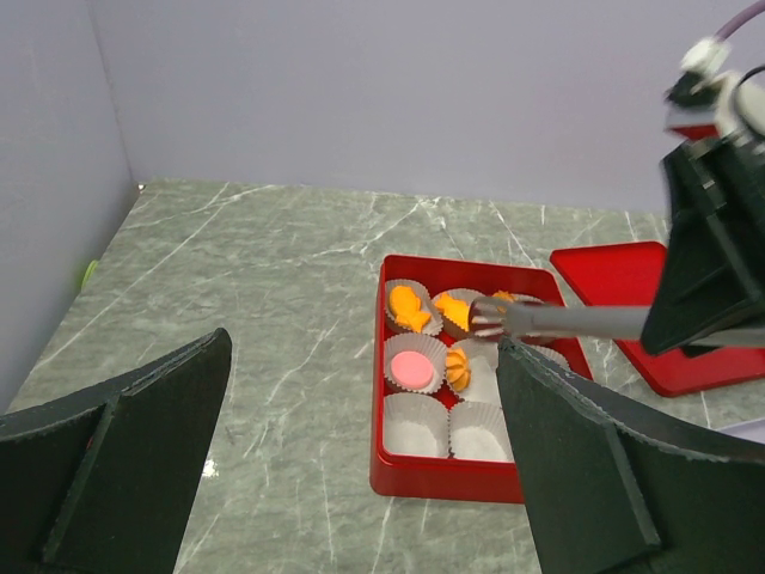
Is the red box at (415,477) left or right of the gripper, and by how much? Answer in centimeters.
3 cm right.
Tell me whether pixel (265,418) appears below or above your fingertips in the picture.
Below.
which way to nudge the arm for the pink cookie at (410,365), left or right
Right.
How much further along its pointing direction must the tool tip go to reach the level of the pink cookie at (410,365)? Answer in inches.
About 7 in.
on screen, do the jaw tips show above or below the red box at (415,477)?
Above.
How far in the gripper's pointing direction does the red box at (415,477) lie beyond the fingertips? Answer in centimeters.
About 4 cm.
